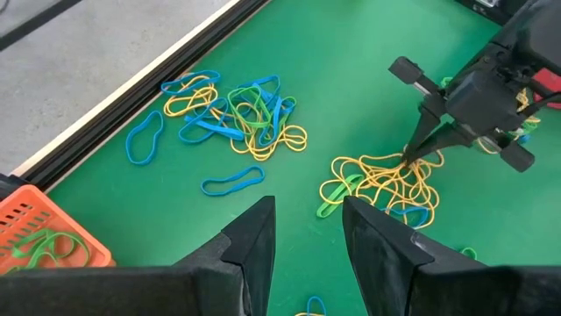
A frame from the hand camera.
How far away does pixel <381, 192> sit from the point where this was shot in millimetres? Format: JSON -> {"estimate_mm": 367}
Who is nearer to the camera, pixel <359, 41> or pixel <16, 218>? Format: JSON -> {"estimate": "pixel <16, 218>"}
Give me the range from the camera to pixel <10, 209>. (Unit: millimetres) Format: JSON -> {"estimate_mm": 259}
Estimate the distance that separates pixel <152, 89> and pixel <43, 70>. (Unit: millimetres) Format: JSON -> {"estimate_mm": 1374}
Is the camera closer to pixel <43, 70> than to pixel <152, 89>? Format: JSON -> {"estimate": false}
